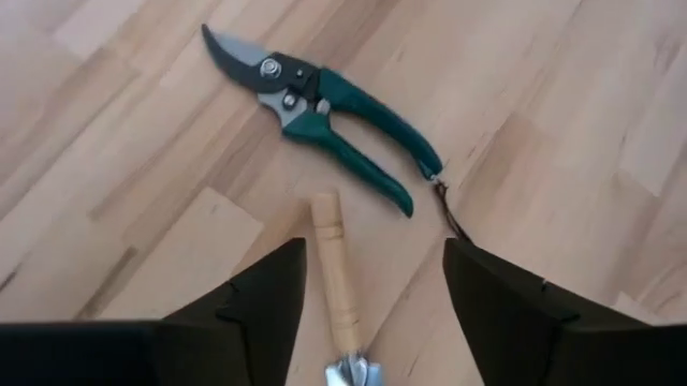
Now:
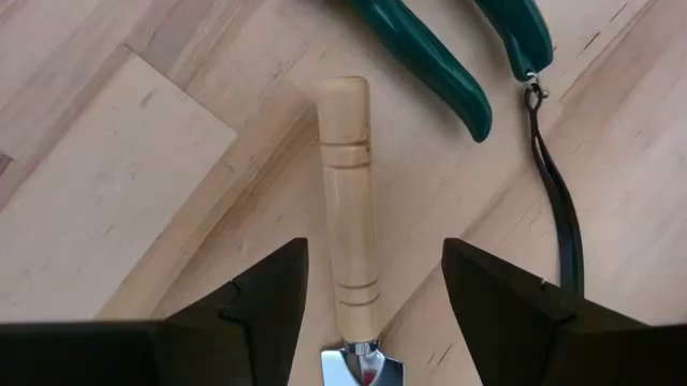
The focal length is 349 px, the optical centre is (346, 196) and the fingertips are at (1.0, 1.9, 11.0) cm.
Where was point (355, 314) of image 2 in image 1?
[345, 334]
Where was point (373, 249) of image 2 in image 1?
[352, 285]
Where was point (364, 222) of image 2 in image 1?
[344, 269]
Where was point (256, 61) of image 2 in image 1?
[275, 183]
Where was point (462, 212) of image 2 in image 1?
[408, 264]
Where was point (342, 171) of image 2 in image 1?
[329, 240]
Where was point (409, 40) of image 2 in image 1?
[360, 165]
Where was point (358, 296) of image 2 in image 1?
[345, 319]
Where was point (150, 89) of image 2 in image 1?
[215, 203]
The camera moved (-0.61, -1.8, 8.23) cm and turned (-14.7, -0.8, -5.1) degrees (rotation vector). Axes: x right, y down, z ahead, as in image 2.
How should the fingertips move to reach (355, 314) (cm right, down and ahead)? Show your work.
In image 1: (345, 334)
Lens distortion: small
Corrected for the turn = (345, 334) rotated by (14.7, 0.8, 5.1) degrees = (342, 238)
Disparity in y = 238 - 314 = -76 px
Pixels from centre = 238 - 196 = 42 px
Depth = (focal length · move down - pixels from centre · move ahead) / disparity = (349 · (-1.8) - 42 · 8.23) / (-76) = (-628.2 - 345.66) / (-76) = -973.86 / (-76) = 12.8 cm
Right of the camera = (x - centre x) · depth / focal length = (355 - 346) · 12.8 / 349 = 0.3 cm
Down from the camera = (y - centre y) · depth / focal length = (314 - 196) · 12.8 / 349 = 4.3 cm
Offset = (right, down, depth) - fingertips = (0.3, 4.3, 12.8) - (1.0, 1.9, 11.0) = (-0.7, 2.4, 1.8) cm
Would the fingertips close on that exact spot? no
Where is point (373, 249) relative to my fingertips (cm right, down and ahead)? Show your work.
In image 1: (352, 285)
Lens distortion: small
Corrected for the turn = (352, 285) rotated by (14.7, 0.8, 5.1) degrees = (353, 194)
Disparity in y = 194 - 249 = -55 px
Pixels from centre = 194 - 196 = -2 px
Depth = (focal length · move down - pixels from centre · move ahead) / disparity = (349 · (-1.8) - (-2) · 8.23) / (-55) = (-628.2 - (-16.46)) / (-55) = -611.74 / (-55) = 11.1 cm
Right of the camera = (x - centre x) · depth / focal length = (373 - 346) · 11.1 / 349 = 0.9 cm
Down from the camera = (y - centre y) · depth / focal length = (249 - 196) · 11.1 / 349 = 1.7 cm
Offset = (right, down, depth) - fingertips = (0.9, 1.7, 11.1) - (1.0, 1.9, 11.0) = (-0.1, -0.2, 0.1) cm
Would the fingertips close on that exact spot? yes
